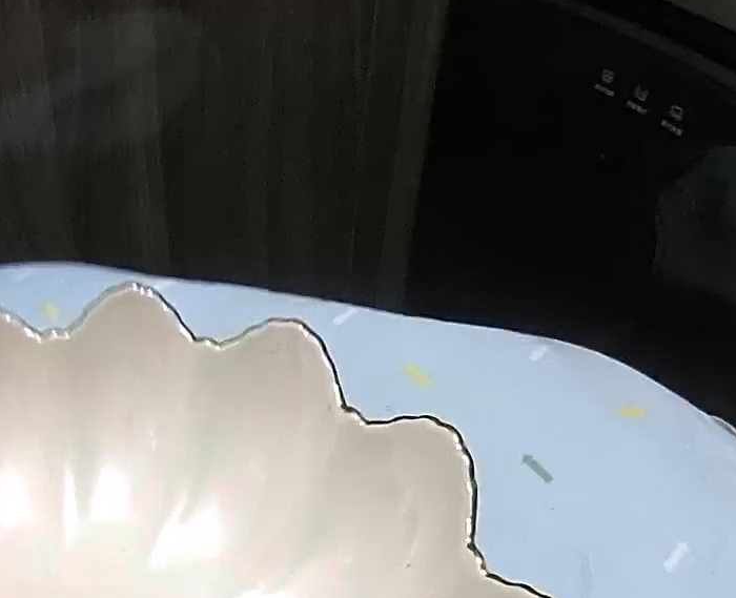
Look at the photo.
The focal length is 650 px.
Prompt: Tell me the distance from the viewpoint to the spot at (292, 337). Roughly is fine. Use a full sentence.
Response: The spot at (292, 337) is at a depth of 21 centimeters.

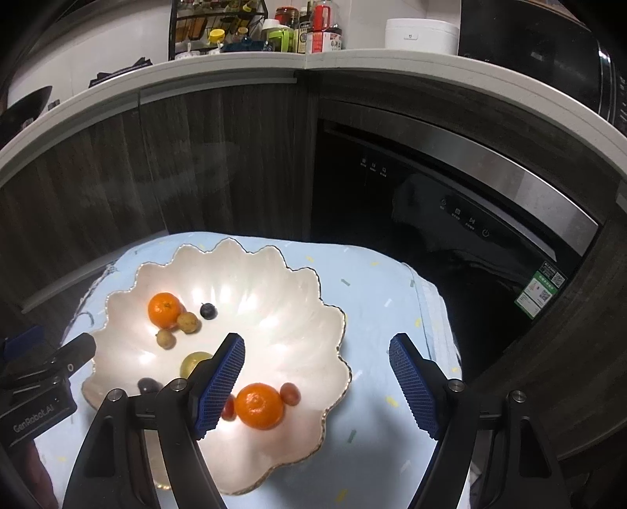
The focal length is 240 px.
Prompt: Tell me the distance from the viewpoint to the spot at (368, 192). Roughly is fine. Use a full sentence.
Response: The spot at (368, 192) is at a depth of 47 centimeters.

